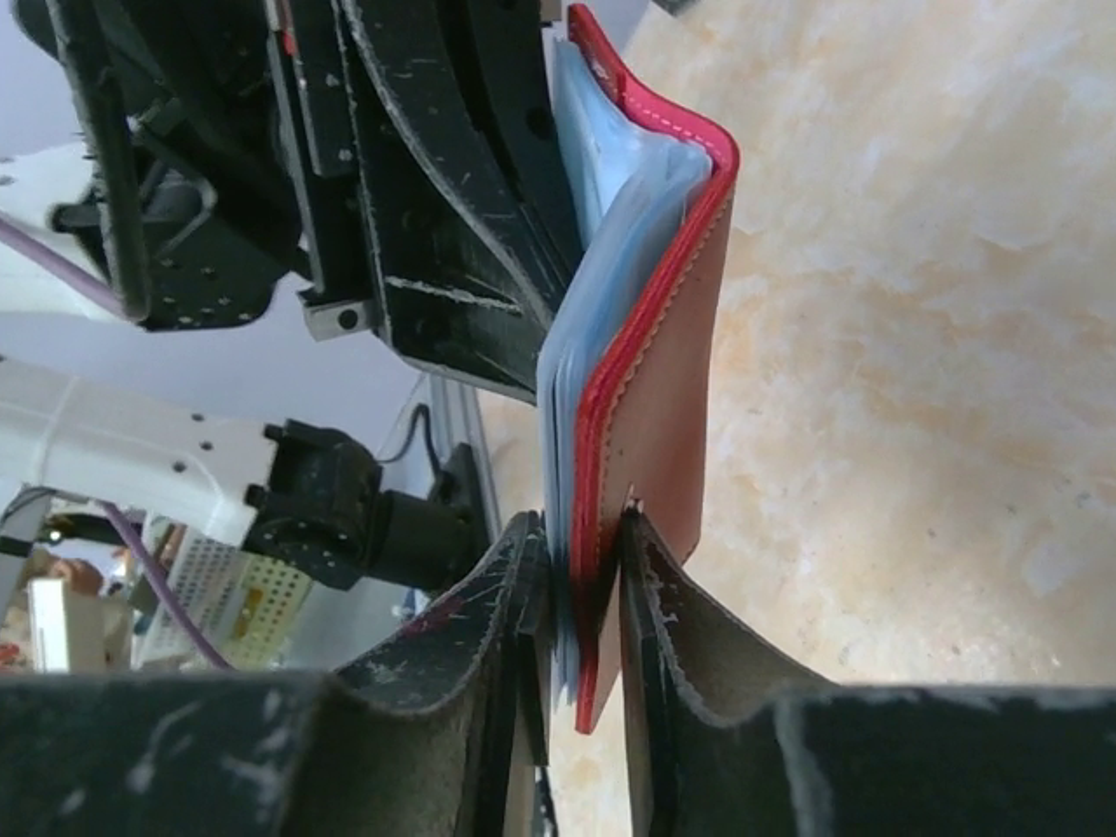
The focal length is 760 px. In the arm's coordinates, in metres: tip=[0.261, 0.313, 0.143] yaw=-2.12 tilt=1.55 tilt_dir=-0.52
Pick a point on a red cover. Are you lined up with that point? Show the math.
Red cover: at (644, 401)
Spot straight below the gripper: (972, 665)
Error right in the picture: about 0.034 m, ignoring height (the point only appears left of the landing spot because of the viewpoint)
Error up in the picture: about 0.003 m
Picture right, in the arm's axes = (cos(yaw), sin(yaw)) = (cos(-2.12), sin(-2.12)) = (-0.522, -0.853)
Picture up, in the arm's axes = (-sin(yaw), cos(yaw)) = (0.853, -0.522)
Move = error right * picture right + error up * picture up = 0.034 * (-0.522, -0.853) + 0.003 * (0.853, -0.522) = (-0.015, -0.031) m
Goal = tip + move = (0.261, 0.313) + (-0.015, -0.031) = (0.246, 0.282) m
Length of the move = sqrt((-0.015)^2 + (-0.031)^2) = 0.034 m
Lined up (within 0.02 m)? 0.034 >= 0.02, so no
